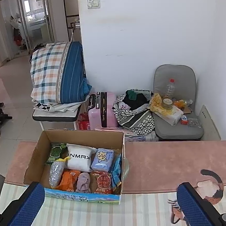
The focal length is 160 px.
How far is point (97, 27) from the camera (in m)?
0.950
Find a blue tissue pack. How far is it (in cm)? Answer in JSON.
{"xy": [102, 159], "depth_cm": 61.0}
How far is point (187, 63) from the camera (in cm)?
109.6
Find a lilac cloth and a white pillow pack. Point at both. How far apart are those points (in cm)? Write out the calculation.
Lilac cloth: at (83, 182), depth ~ 53.8 cm
White pillow pack: at (79, 159), depth ~ 59.6 cm
Difference across the image ~ 7.8 cm
Depth difference = 59.6 - 53.8 = 5.8 cm
Straight-line distance = sqrt(difference across the image**2 + depth difference**2) = sqrt(7.8**2 + 5.8**2) = 9.7 cm
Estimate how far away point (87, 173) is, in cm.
58.4
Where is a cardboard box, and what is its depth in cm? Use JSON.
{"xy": [34, 158], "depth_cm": 55.1}
